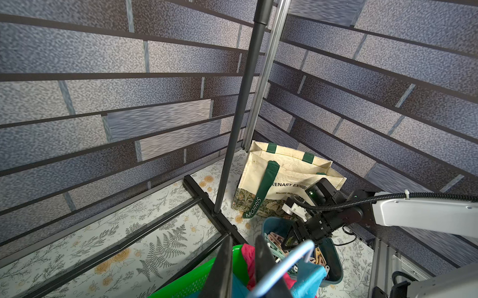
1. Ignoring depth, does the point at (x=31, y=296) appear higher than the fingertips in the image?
No
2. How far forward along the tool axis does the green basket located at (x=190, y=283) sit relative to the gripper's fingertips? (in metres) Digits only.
0.14
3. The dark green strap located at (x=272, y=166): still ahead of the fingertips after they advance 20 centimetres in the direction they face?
Yes
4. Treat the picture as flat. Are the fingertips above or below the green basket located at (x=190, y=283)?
Above
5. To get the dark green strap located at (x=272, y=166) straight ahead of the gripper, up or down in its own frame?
down
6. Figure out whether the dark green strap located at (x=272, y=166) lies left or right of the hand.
right
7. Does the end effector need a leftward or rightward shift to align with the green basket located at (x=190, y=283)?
left
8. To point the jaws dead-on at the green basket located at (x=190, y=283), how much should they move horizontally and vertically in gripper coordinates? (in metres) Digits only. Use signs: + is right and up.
[-0.11, -0.32]
